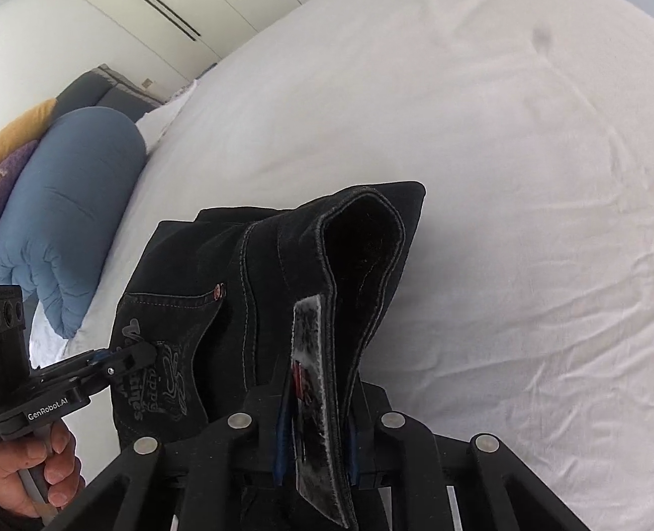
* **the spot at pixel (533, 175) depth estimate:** 17.7 centimetres
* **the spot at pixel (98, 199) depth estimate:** 72.4 centimetres
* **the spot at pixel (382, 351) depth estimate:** 18.3 centimetres
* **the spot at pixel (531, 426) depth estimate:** 11.8 centimetres
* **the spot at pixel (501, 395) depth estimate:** 13.5 centimetres
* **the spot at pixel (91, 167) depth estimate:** 72.1 centimetres
